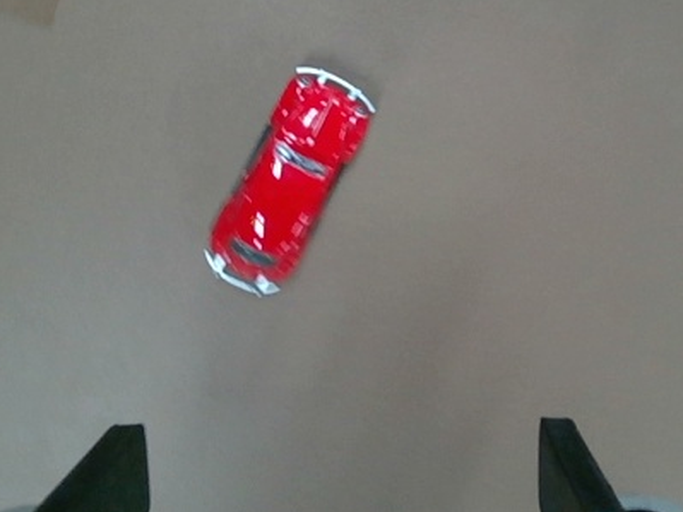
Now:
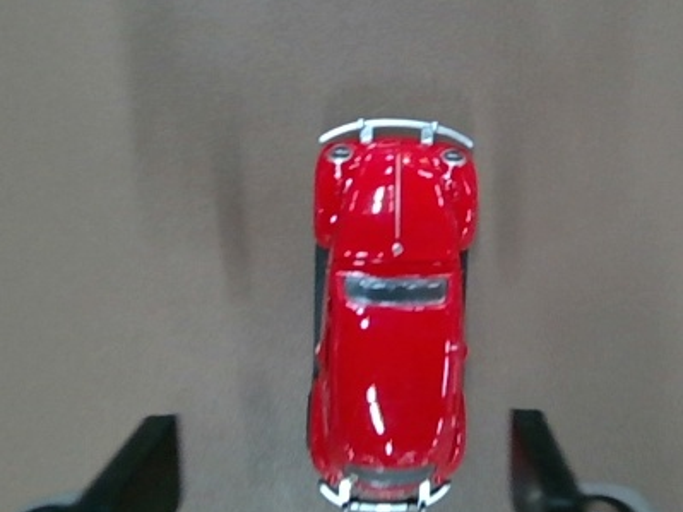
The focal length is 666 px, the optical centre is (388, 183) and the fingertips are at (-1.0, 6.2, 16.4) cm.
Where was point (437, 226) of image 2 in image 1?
[335, 142]
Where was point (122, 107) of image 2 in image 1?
[197, 1]
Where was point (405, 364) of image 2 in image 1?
[287, 202]
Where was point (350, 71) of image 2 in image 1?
[328, 41]
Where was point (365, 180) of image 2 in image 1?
[310, 102]
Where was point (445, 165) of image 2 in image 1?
[354, 114]
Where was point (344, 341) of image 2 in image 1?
[263, 175]
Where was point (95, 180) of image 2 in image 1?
[162, 33]
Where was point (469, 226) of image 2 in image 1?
[352, 152]
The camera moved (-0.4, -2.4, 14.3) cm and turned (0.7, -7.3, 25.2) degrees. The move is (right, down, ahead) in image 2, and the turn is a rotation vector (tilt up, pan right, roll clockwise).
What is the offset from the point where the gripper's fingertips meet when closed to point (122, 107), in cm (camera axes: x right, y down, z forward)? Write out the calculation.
In image 1: (197, 1)
Lens distortion: small
Without the rotation = (197, 1) rotated by (-0.7, 7.3, -25.2) degrees = (229, 92)
Shift in x = 229 - 122 = 107 px
Pixels from centre = 229 - 388 = -159 px
Depth = (focal length * move right - pixels from centre * move ahead) / shift = (666 * (-0.4) - (-159) * 14.3) / 107 = (-266.4 - (-2273.7)) / 107 = 2007.3 / 107 = 18.8 cm
Right of the camera = (x - centre x) * depth / focal length = (122 - 388) * 18.8 / 666 = -7.5 cm
Down from the camera = (y - centre y) * depth / focal length = (107 - 183) * 18.8 / 666 = -2.1 cm
Offset = (right, down, depth) - fingertips = (-7.5, -2.1, 18.8) - (-1.0, 6.2, 16.4) = (-6.5, -8.3, 2.4) cm
Would closing now pinch that exact spot? no
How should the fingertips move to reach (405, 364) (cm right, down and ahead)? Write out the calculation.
In image 1: (287, 202)
Lens distortion: small
Without the rotation = (287, 202) rotated by (-0.7, 7.3, -25.2) degrees = (389, 232)
Shift in y = 232 - 364 = -132 px
Pixels from centre = 232 - 183 = 49 px
Depth = (focal length * move down - pixels from centre * move ahead) / shift = (666 * (-2.4) - 49 * 14.3) / (-132) = (-1598.4 - 700.7) / (-132) = -2299.1 / (-132) = 17.4 cm
Right of the camera = (x - centre x) * depth / focal length = (405 - 388) * 17.4 / 666 = 0.4 cm
Down from the camera = (y - centre y) * depth / focal length = (364 - 183) * 17.4 / 666 = 4.7 cm
Offset = (right, down, depth) - fingertips = (0.4, 4.7, 17.4) - (-1.0, 6.2, 16.4) = (1.4, -1.5, 1.0) cm
Would closing now pinch that exact spot? maybe
